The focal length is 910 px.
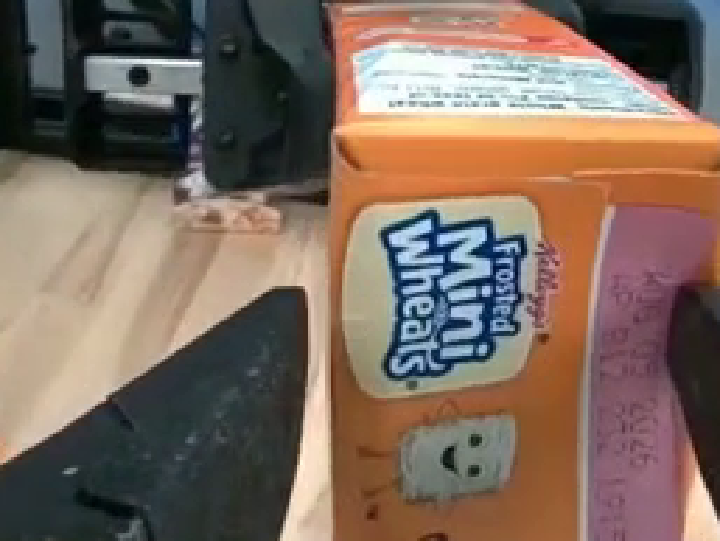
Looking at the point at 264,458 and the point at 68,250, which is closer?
the point at 264,458

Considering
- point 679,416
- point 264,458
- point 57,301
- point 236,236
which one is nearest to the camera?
point 264,458

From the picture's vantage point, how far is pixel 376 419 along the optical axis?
0.111 m

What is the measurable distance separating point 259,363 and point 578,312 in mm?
42

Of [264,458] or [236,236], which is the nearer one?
[264,458]

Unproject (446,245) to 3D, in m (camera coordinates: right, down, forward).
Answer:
(0.010, -0.003, 0.103)

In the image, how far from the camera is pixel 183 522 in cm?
6.9

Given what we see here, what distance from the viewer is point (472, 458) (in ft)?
0.375

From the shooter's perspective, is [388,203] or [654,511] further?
[654,511]

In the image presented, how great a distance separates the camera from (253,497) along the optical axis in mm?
86

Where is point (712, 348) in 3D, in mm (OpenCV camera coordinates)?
(37, 8, 94)

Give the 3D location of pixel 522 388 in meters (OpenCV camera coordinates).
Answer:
(0.020, 0.014, 0.111)

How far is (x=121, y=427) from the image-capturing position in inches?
2.90

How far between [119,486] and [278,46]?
163mm

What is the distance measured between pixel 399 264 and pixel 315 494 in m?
0.320

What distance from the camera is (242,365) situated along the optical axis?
0.278 feet

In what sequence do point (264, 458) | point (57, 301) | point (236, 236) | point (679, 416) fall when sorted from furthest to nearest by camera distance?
1. point (236, 236)
2. point (57, 301)
3. point (679, 416)
4. point (264, 458)

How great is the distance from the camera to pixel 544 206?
10.3cm

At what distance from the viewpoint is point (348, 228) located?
0.101 meters

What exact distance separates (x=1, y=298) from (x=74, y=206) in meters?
0.085

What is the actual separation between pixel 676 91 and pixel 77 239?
0.365 meters

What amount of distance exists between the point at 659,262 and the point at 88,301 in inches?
16.52

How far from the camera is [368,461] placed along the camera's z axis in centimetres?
11.3
